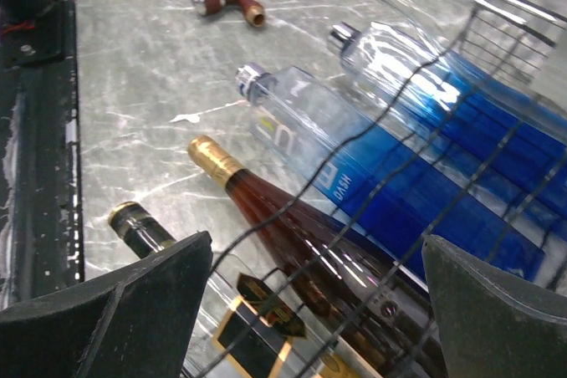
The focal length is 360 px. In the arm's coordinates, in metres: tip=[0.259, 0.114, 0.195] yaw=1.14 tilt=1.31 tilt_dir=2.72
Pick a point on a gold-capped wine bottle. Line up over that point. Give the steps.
Gold-capped wine bottle: at (335, 283)
Where the gripper would land: (325, 299)
Offset right in the image ≈ 0.008 m
Offset up in the image ≈ 0.011 m
Image right, in the arm's axes = (cos(yaw), sin(yaw)) = (cos(1.14), sin(1.14)) = (0.418, 0.909)
Image up, in the arm's axes = (-sin(yaw), cos(yaw)) = (-0.909, 0.418)
Move = offset right × image right + offset up × image up = 0.008 × (0.418, 0.909) + 0.011 × (-0.909, 0.418) = (-0.007, 0.012) m
Goal = tip + move = (0.259, 0.114) + (-0.007, 0.012) = (0.252, 0.126) m
Length of the move = √((-0.007)² + 0.012²) = 0.014 m
Lined up already (within 0.02 m)? 0.014 < 0.02, so yes
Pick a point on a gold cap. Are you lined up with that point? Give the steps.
Gold cap: at (210, 156)
Where the gripper would land: (325, 299)
Offset right in the image ≈ -0.109 m
Offset up in the image ≈ 0.132 m
Image right, in the arm's axes = (cos(yaw), sin(yaw)) = (cos(1.14), sin(1.14)) = (0.418, 0.909)
Image up, in the arm's axes = (-sin(yaw), cos(yaw)) = (-0.909, 0.418)
Move = offset right × image right + offset up × image up = -0.109 × (0.418, 0.909) + 0.132 × (-0.909, 0.418) = (-0.166, -0.044) m
Goal = tip + move = (0.259, 0.114) + (-0.166, -0.044) = (0.093, 0.070) m
Length of the move = √((-0.166)² + (-0.044)²) = 0.172 m
Lined up (within 0.02 m)? 0.172 ≥ 0.02, so no
